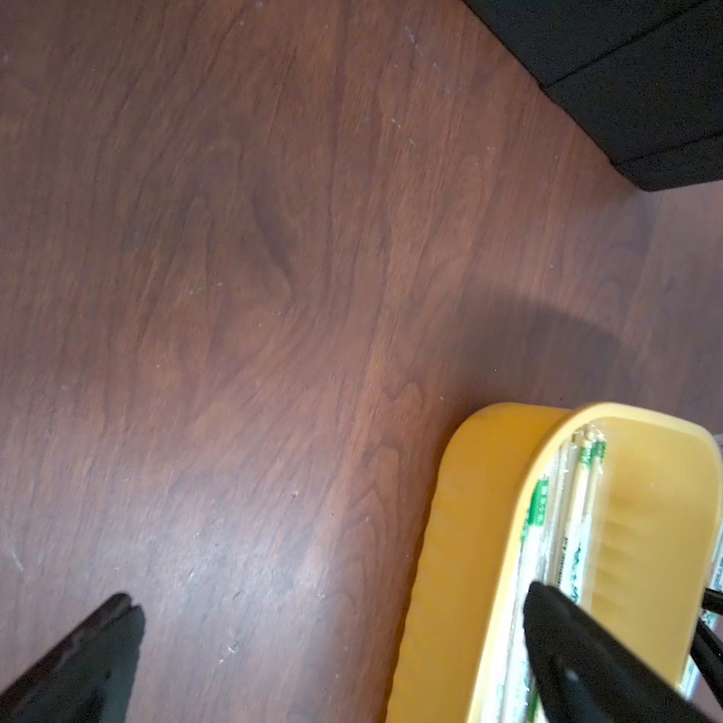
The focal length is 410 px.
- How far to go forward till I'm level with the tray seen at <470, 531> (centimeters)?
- 7.4 cm
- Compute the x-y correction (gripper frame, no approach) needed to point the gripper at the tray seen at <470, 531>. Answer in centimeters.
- right by 6.1 cm and down by 6.1 cm
